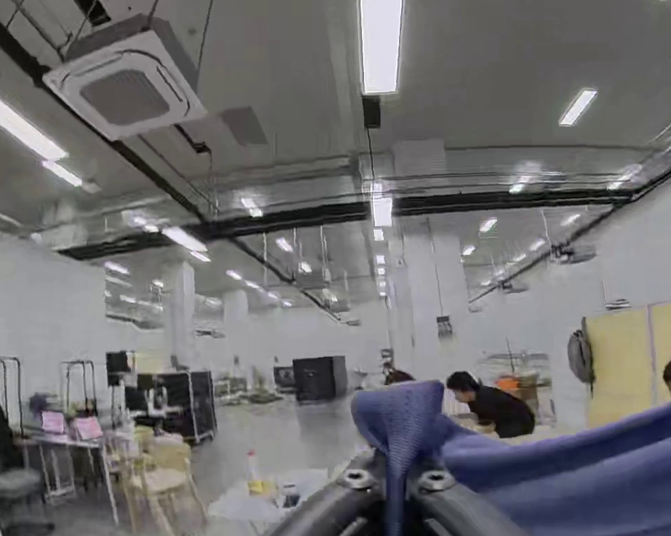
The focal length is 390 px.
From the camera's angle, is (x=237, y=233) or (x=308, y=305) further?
(x=308, y=305)

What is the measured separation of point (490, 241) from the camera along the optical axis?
766.6cm

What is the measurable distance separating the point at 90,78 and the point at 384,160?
18.834 ft

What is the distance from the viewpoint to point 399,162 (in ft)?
23.01

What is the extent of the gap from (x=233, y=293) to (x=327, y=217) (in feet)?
9.15

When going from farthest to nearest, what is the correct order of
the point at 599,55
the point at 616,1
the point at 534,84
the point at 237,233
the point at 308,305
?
the point at 308,305 → the point at 237,233 → the point at 534,84 → the point at 599,55 → the point at 616,1

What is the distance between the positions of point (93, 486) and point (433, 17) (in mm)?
6936

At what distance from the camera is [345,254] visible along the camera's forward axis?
8090 mm

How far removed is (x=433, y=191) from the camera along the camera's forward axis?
259.34 inches

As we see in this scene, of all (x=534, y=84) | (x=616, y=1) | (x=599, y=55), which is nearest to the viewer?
(x=616, y=1)

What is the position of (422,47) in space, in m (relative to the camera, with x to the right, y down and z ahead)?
(1.096, -3.087, 4.798)

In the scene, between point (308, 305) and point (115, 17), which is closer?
point (115, 17)

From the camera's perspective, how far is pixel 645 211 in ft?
19.83

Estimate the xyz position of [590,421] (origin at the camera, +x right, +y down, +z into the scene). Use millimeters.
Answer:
(2203, 1364, 2750)

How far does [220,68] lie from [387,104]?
2.72 m

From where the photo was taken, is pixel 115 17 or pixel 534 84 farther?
pixel 534 84

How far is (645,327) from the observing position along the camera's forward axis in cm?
206.8

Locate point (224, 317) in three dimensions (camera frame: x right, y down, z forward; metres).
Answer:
(-2.288, 0.985, 7.791)

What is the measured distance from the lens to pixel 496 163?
7095 mm

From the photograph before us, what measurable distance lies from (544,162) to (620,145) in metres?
1.95

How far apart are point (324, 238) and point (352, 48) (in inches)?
162.54

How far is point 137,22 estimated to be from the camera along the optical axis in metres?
2.16

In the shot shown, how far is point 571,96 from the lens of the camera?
5.40 metres
